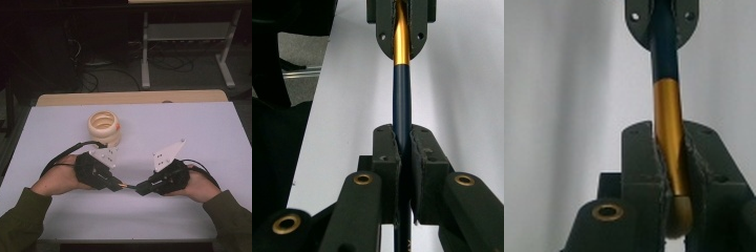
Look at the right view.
As the crow flies, the spot at <582, 192> to the pen seen at <667, 99> is 11cm.
Of the spot at <530, 9> and the pen seen at <667, 99>, the one farther from the camera is the spot at <530, 9>.
A string stretched from the spot at <532, 69> to the spot at <515, 78> would measure 1cm.
The distance from the camera to the spot at <582, 192> is 20cm.
